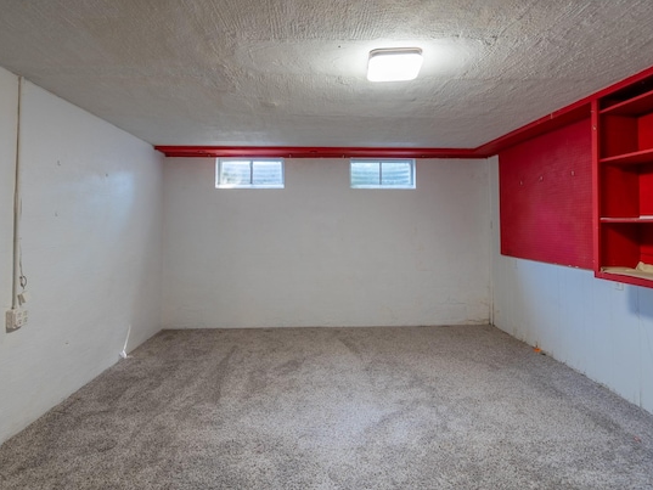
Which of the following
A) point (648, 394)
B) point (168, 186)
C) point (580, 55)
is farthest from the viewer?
point (168, 186)

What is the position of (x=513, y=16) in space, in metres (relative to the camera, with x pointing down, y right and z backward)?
(-1.00, 0.81, -1.38)

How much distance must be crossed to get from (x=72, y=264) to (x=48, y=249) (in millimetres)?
258

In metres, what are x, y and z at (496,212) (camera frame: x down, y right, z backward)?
(-0.42, 2.14, -4.05)

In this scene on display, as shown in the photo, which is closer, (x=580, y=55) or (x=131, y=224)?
(x=580, y=55)

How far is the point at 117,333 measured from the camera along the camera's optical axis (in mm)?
2923

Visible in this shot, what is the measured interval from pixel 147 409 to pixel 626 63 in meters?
3.65

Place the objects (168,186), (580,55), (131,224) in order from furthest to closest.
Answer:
(168,186)
(131,224)
(580,55)

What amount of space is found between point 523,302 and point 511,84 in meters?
2.47

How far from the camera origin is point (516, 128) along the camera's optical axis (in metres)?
3.06

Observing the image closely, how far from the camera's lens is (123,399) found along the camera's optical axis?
2.27 m

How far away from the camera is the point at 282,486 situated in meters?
1.54

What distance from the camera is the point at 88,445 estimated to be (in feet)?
5.84

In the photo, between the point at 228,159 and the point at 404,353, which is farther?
the point at 228,159

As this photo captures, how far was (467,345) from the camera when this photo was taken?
343 cm

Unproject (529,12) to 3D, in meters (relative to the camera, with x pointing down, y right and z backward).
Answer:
(-1.00, 0.87, -1.36)

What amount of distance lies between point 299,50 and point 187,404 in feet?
7.89

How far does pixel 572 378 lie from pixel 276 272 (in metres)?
3.07

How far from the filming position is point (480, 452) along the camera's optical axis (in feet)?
5.93

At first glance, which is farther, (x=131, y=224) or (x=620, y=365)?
(x=131, y=224)

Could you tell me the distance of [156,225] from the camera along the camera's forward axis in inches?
145

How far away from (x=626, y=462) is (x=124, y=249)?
157 inches

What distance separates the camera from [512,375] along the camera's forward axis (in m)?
2.76
